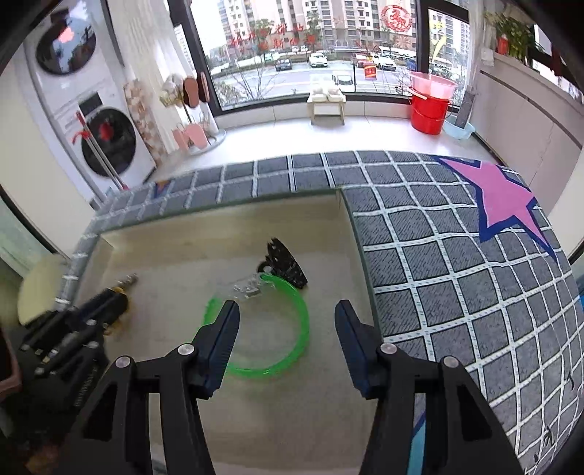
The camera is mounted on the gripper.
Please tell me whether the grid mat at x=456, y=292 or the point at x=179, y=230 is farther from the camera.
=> My answer is the point at x=179, y=230.
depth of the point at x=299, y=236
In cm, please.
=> 19.3 centimeters, roughly.
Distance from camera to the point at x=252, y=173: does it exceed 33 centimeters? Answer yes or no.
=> No.
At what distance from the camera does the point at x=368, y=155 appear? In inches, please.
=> Around 10.0 inches.
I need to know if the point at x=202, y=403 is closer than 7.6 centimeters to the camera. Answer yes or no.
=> No.
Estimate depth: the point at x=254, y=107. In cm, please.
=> It's roughly 155.0 centimeters from the lens.
